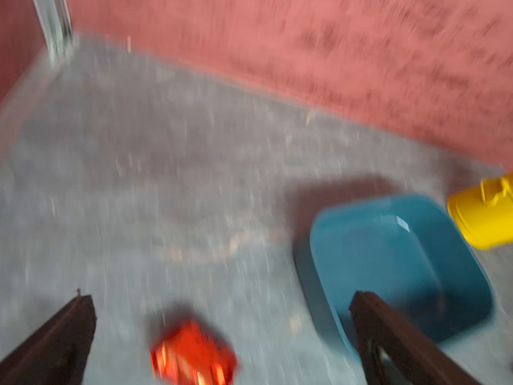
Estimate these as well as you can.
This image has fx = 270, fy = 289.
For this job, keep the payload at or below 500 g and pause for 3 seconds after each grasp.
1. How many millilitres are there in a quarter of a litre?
There are 250 millilitres in a quarter of a litre.
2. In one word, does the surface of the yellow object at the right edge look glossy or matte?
Glossy
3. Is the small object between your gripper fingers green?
No, the small object between your gripper fingers is bright red-orange.
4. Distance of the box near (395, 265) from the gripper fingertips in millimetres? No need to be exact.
403 millimeters.
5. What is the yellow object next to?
The blue container
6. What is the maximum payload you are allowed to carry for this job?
The maximum payload for this job is 500 g.
